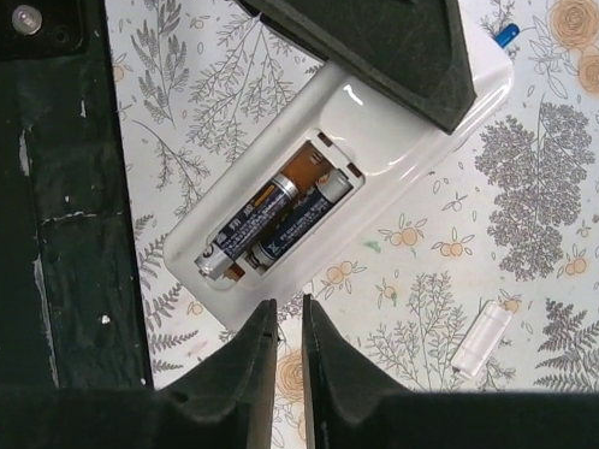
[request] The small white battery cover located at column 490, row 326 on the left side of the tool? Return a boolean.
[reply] false
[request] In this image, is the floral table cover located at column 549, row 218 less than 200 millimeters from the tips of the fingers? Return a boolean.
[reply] false
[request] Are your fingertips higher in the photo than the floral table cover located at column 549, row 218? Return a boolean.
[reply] false
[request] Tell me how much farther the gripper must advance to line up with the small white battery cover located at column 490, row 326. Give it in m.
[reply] 0.100 meters
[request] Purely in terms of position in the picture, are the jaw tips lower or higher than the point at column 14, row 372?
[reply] higher
